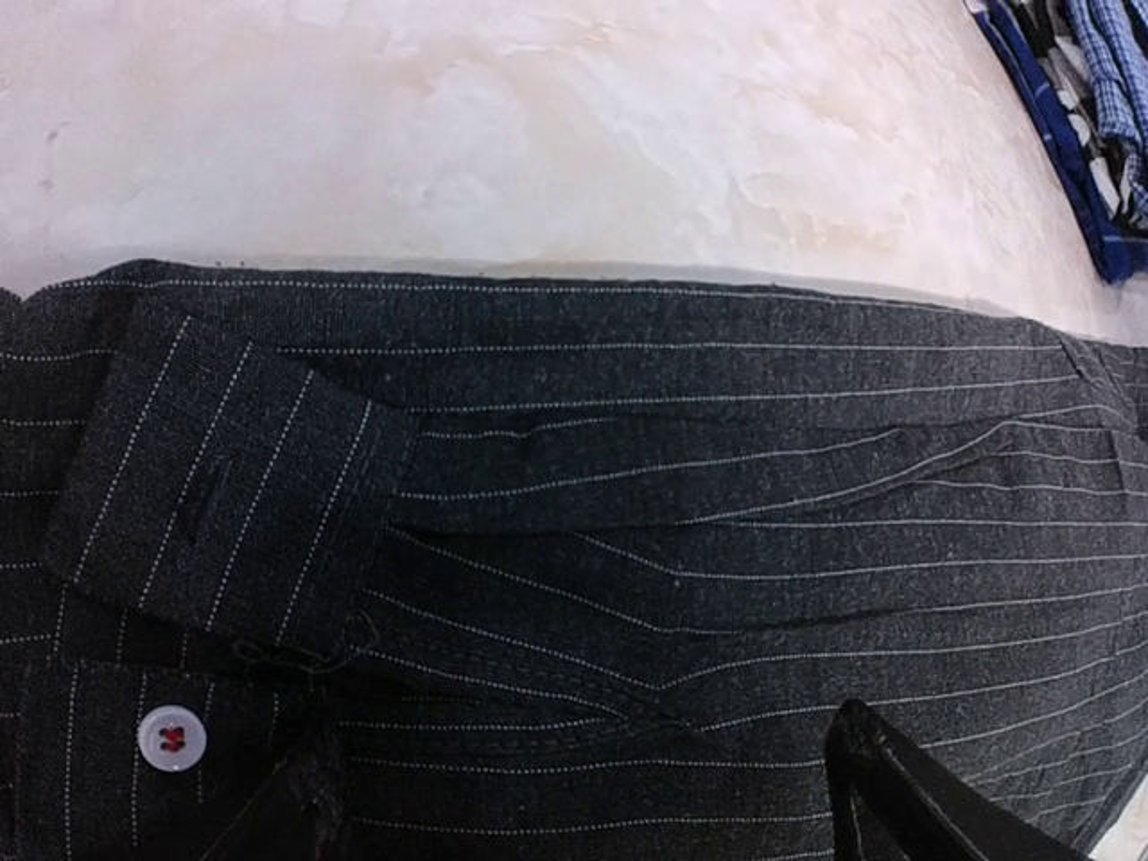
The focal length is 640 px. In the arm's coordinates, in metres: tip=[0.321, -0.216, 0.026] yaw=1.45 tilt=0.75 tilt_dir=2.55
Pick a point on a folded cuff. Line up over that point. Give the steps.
Folded cuff: pixel (216, 483)
Going straight down, the gripper lands at: (548, 722)
Offset right in the image ≈ -0.059 m
Offset up in the image ≈ 0.042 m
Image right, in the arm's axes = (cos(yaw), sin(yaw)) = (cos(1.45), sin(1.45)) = (0.121, 0.993)
Image up, in the arm's axes = (-sin(yaw), cos(yaw)) = (-0.993, 0.121)
Move = offset right × image right + offset up × image up = -0.059 × (0.121, 0.993) + 0.042 × (-0.993, 0.121) = (-0.049, -0.054) m
Target = tip + move = (0.321, -0.216) + (-0.049, -0.054) = (0.272, -0.270) m
Distance to move = √((-0.049)² + (-0.054)²) = 0.073 m
Lined up already (within 0.02 m)? 0.073 ≥ 0.02, so no
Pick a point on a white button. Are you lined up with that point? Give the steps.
White button: pixel (174, 738)
Going straight down, the gripper lands at: (548, 722)
Offset right in the image ≈ -0.067 m
Offset up in the image ≈ -0.001 m
Image right, in the arm's axes = (cos(yaw), sin(yaw)) = (cos(1.45), sin(1.45)) = (0.121, 0.993)
Image up, in the arm's axes = (-sin(yaw), cos(yaw)) = (-0.993, 0.121)
Move = offset right × image right + offset up × image up = -0.067 × (0.121, 0.993) + (-0.001) × (-0.993, 0.121) = (-0.007, -0.067) m
Target = tip + move = (0.321, -0.216) + (-0.007, -0.067) = (0.314, -0.283) m
Distance to move = √((-0.007)² + (-0.067)²) = 0.067 m
Lined up (within 0.02 m)? 0.067 ≥ 0.02, so no
